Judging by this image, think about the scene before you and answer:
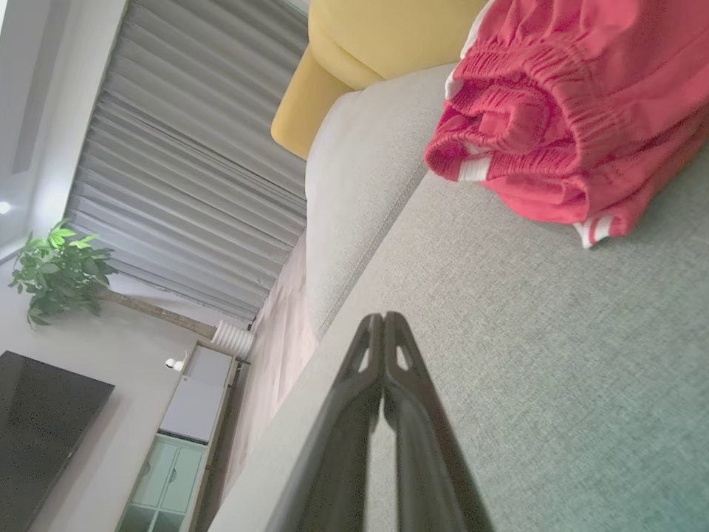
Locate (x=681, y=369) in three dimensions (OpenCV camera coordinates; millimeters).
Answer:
(107, 34, 107)

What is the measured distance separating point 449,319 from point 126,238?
170.05 inches

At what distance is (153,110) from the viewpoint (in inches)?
135.35

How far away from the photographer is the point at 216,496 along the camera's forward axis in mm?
2236

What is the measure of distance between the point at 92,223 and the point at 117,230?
0.22m

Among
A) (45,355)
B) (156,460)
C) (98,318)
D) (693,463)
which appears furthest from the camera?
(98,318)

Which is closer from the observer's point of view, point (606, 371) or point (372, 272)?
point (606, 371)

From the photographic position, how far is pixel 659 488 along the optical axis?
9.8 centimetres

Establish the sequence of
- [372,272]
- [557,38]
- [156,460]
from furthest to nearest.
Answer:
[156,460]
[372,272]
[557,38]

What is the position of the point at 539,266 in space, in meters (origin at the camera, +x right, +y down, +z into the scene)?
(0.093, 0.000, 0.178)

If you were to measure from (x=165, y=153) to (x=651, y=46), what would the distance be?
13.251ft

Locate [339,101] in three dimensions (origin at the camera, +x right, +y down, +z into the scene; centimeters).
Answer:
(-8.9, -100.2, 231.8)

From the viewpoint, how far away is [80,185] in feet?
11.85

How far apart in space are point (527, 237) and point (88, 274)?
381.5 centimetres

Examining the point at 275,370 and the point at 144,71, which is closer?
the point at 275,370

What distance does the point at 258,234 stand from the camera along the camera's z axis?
12.892ft

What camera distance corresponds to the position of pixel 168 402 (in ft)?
8.09

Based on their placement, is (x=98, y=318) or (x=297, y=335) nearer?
(x=297, y=335)

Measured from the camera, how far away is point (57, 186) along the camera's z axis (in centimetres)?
356.1

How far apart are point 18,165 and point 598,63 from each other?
4.36 m

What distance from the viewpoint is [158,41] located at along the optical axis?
10.655 ft

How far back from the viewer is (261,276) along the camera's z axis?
4.11 metres

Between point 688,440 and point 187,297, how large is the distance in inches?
175.19
